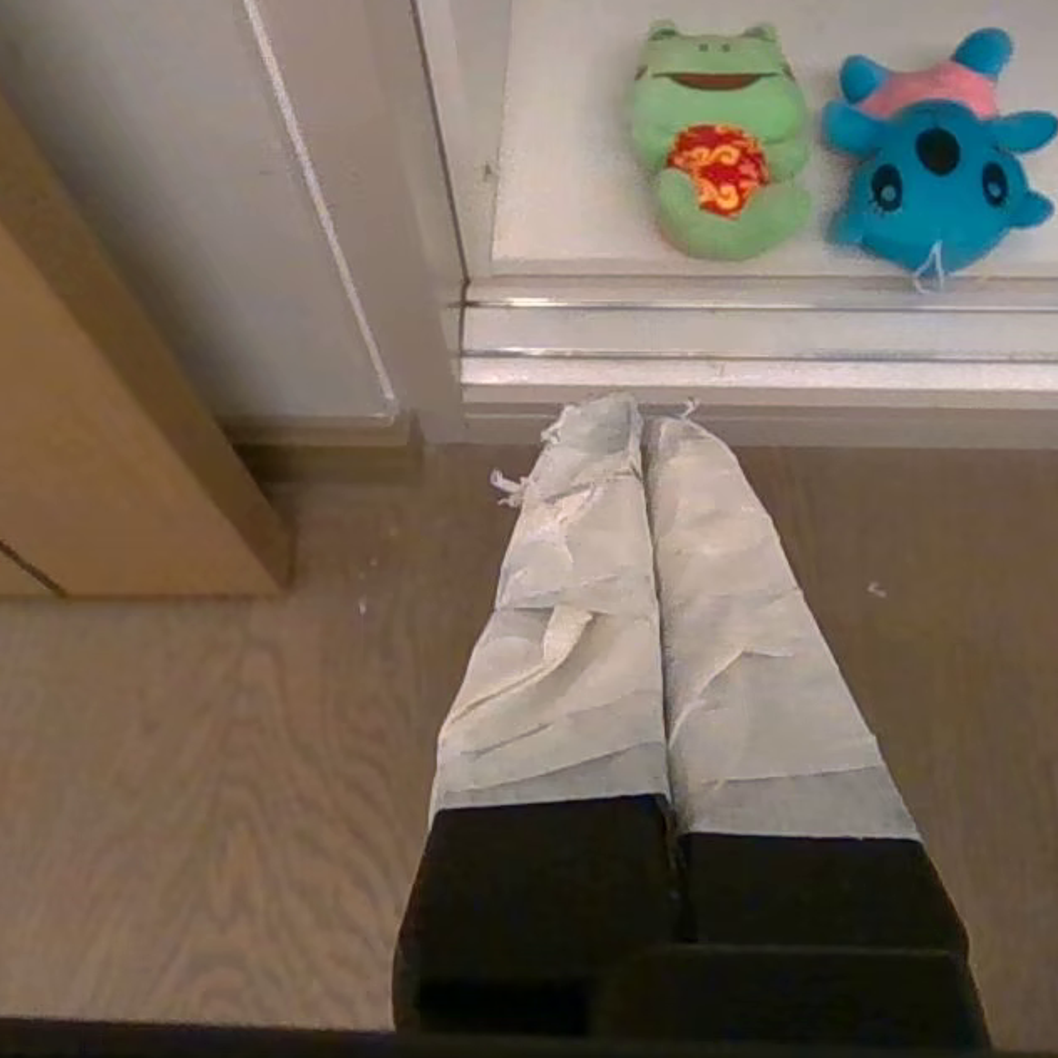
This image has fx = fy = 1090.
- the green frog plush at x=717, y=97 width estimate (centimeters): 12.6
